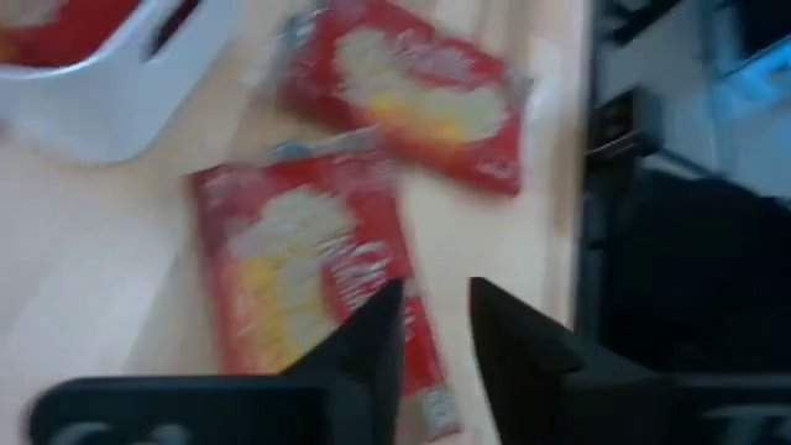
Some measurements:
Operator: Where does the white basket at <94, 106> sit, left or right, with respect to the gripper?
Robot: Left, I think.
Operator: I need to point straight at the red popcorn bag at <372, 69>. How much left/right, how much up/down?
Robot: The move is 2.9 cm left and 6.2 cm up.
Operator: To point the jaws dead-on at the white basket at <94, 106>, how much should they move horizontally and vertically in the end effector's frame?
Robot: To line the gripper up with the white basket at <94, 106> in its own frame, it should move 13.7 cm left and 4.6 cm up.
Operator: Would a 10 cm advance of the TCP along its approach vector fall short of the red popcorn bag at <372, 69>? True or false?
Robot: True.
